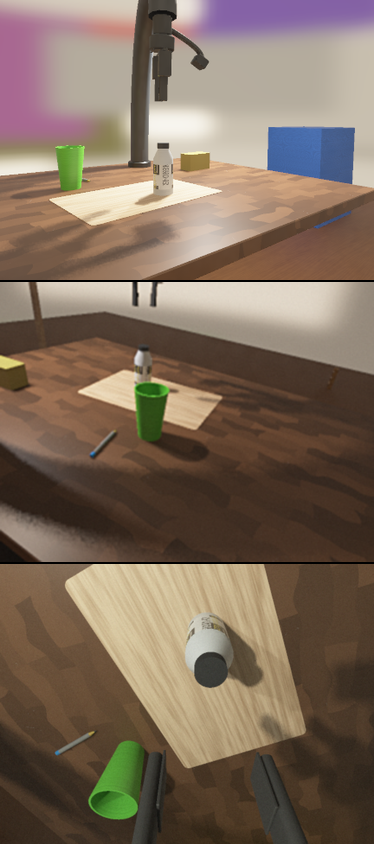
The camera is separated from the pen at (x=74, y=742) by 0.428m.
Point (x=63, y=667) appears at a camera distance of 0.357m.
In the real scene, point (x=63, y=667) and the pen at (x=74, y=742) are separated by 0.143m, point to point.
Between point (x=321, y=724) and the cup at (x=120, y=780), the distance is 0.332m.
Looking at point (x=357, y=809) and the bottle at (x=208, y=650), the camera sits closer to the bottle at (x=208, y=650).
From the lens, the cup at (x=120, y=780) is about 0.348m away.
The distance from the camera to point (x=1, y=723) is 0.419m.
